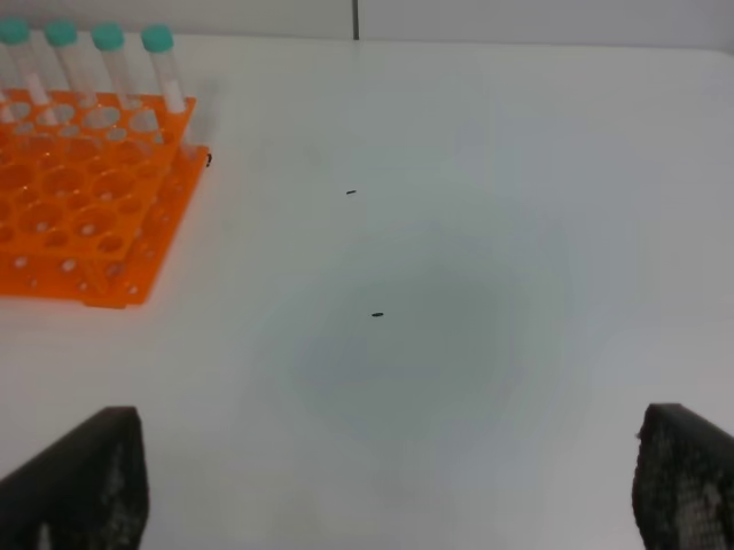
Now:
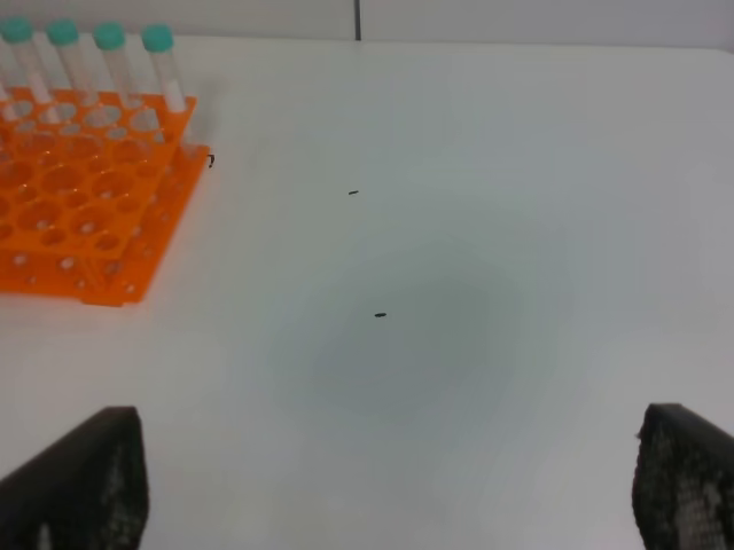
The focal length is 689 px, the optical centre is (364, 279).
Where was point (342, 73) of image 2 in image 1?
[341, 73]
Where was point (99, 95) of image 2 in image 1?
[97, 96]
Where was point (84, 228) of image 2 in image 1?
[85, 230]
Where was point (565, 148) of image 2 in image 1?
[565, 147]
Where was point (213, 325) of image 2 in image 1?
[215, 327]
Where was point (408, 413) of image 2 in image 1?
[410, 413]
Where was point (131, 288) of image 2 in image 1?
[134, 289]
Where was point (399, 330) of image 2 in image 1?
[400, 330]
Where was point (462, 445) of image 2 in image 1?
[464, 445]
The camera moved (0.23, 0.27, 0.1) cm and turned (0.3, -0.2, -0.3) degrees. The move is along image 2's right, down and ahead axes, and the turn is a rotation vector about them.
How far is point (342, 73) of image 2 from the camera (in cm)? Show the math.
In image 1: (341, 73)
Lens distortion: small
Corrected for the turn = (341, 73) rotated by (-0.3, 0.2, 0.3) degrees = (345, 77)
Shift in y = 77 - 73 = 4 px, too small to triangulate
Depth by eye ≈ 65.4 cm
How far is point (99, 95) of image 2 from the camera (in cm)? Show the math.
In image 1: (97, 96)
Lens distortion: small
Corrected for the turn = (97, 96) rotated by (-0.3, 0.2, 0.3) degrees = (101, 99)
Shift in y = 99 - 95 = 4 px, too small to triangulate
Depth by eye ≈ 52.2 cm
